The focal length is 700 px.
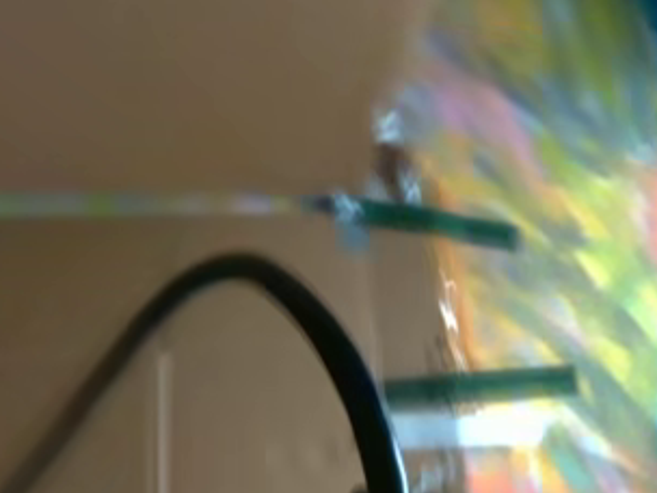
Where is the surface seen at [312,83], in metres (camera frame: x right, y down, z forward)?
(-0.015, -0.180, 0.791)

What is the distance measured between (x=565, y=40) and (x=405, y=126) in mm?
361

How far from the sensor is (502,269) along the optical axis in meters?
1.107

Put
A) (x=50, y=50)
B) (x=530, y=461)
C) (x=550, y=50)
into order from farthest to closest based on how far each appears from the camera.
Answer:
(x=550, y=50), (x=530, y=461), (x=50, y=50)

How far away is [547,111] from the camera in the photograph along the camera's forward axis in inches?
47.55

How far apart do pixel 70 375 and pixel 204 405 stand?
188 millimetres

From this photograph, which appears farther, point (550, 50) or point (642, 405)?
point (550, 50)

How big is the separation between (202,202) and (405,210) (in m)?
0.316

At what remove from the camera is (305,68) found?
765mm

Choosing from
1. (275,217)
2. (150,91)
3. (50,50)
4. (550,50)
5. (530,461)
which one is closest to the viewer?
(50,50)

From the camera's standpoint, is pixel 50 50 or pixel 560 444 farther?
pixel 560 444

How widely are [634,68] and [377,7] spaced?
77.8cm

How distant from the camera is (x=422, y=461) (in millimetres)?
1003

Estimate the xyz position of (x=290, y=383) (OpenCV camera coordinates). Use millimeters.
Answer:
(-52, 201, 1030)

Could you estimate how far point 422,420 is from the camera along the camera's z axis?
3.353 ft

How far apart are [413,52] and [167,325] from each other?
545mm

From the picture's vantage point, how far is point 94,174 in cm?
100.2

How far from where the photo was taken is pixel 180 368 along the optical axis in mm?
1027

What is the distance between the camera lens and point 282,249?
109.6 centimetres

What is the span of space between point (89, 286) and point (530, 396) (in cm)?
67.5

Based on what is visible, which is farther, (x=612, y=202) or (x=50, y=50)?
(x=612, y=202)

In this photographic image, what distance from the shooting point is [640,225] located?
114.9cm

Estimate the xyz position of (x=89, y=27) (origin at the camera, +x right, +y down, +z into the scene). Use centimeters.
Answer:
(-22.3, -20.7, 70.1)
